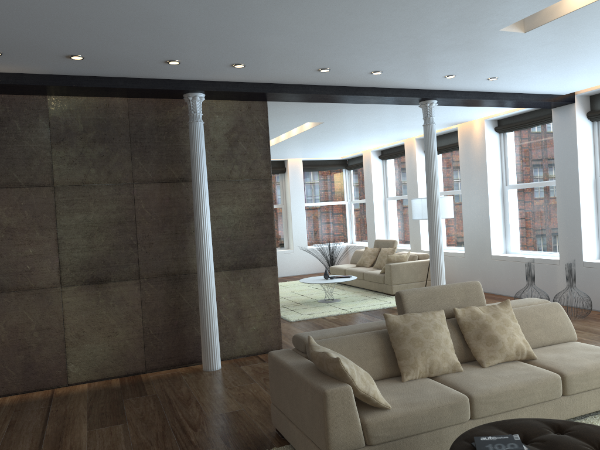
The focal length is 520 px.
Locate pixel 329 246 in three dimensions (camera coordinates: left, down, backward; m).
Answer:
(-0.69, 0.52, -12.37)

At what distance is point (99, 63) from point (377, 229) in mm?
8953

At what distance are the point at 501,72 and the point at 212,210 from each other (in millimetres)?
3535

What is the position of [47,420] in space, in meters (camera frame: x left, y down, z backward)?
(2.09, 1.62, -4.30)

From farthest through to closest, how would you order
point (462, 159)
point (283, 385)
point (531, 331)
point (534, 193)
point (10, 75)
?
point (462, 159)
point (534, 193)
point (10, 75)
point (531, 331)
point (283, 385)

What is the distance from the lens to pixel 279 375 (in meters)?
3.58

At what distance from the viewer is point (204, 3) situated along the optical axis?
341 cm

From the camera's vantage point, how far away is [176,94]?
5382mm

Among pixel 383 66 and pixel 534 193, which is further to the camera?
pixel 534 193

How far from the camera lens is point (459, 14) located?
3.90m

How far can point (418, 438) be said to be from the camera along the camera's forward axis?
3.13m

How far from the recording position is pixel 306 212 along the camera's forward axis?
546 inches

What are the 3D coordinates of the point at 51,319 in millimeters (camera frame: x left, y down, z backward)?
(2457, 931, -5145)

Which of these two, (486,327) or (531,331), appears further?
(531,331)

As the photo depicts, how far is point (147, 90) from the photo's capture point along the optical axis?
16.9ft

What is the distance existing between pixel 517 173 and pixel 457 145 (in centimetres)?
145

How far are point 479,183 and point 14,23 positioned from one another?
7.57 metres

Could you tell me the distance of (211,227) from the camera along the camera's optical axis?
5.75m

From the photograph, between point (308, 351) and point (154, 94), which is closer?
point (308, 351)

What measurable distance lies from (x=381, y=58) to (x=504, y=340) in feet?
9.01

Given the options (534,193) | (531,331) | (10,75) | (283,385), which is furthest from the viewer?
(534,193)

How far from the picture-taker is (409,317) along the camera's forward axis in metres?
3.79

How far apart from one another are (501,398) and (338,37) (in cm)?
296
